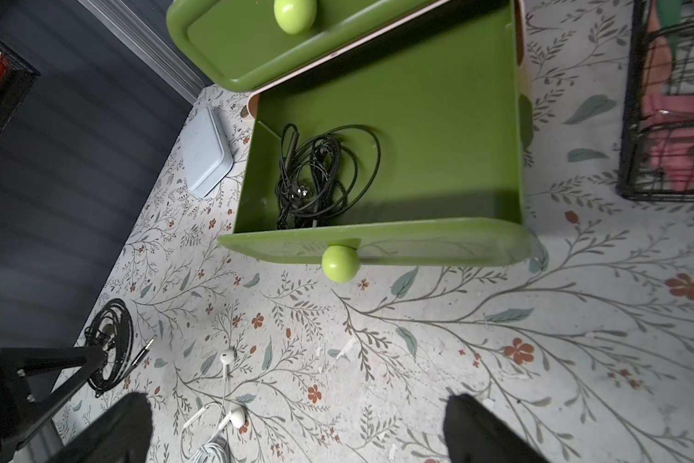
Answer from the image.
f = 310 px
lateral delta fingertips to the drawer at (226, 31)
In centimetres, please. left 5.2
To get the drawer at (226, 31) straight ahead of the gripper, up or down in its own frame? up
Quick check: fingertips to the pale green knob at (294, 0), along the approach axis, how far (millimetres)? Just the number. 139
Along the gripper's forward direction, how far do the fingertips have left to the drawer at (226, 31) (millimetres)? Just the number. 179
